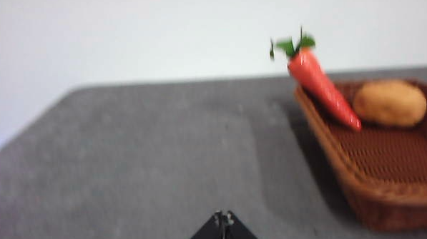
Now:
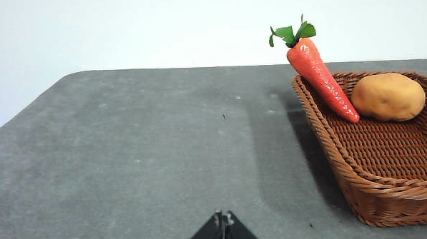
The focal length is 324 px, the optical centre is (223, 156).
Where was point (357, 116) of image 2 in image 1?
[359, 124]
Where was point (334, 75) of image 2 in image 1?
[335, 84]
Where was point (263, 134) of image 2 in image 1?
[266, 143]
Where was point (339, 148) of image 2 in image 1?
[341, 155]
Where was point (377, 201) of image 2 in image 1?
[380, 207]
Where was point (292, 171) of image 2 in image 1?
[296, 179]
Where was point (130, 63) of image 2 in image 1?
[134, 76]
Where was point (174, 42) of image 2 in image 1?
[177, 55]
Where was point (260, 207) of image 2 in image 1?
[264, 214]
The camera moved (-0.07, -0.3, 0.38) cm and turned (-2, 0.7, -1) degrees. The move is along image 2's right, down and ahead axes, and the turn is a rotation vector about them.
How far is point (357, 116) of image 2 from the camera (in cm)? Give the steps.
Same point in image 1: (359, 124)
Lens distortion: small
With the camera's turn undone = (359, 124) rotated by (2, -0.7, 1) degrees = (356, 115)
Parallax in x = 356 - 357 = -1 px, too small to triangulate
Estimated depth ≈ 45.1 cm
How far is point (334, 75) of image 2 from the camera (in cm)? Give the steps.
Same point in image 1: (335, 84)
Lens distortion: small
With the camera's turn undone = (335, 84) rotated by (2, -0.7, 1) degrees = (333, 74)
Parallax in x = 333 - 334 = -1 px, too small to triangulate
Estimated depth ≈ 48.1 cm
